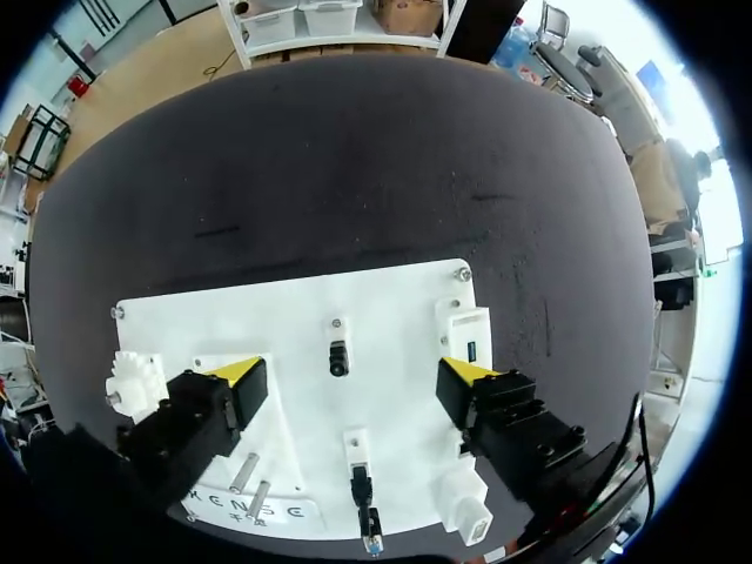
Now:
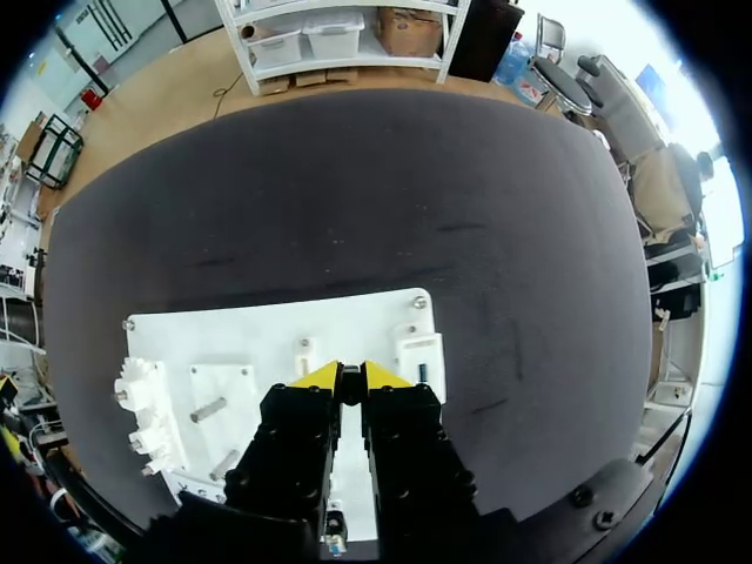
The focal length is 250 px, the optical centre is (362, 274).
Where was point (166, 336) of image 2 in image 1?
[162, 324]
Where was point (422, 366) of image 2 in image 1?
[471, 344]
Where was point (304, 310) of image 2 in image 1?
[333, 285]
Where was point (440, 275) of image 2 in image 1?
[475, 246]
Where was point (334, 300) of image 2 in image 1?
[367, 272]
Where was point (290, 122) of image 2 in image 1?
[305, 82]
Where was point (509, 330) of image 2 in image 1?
[539, 305]
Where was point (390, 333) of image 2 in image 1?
[432, 308]
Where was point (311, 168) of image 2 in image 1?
[333, 128]
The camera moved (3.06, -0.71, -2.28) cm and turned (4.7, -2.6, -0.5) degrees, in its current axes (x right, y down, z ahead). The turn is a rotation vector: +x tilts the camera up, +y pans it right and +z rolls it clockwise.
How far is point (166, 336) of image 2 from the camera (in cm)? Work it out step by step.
In image 1: (162, 324)
Lens distortion: too large to triangulate
Estimated depth ~ 16.7 cm
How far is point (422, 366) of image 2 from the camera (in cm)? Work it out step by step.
In image 1: (471, 344)
Lens distortion: too large to triangulate
Estimated depth ~ 15.0 cm
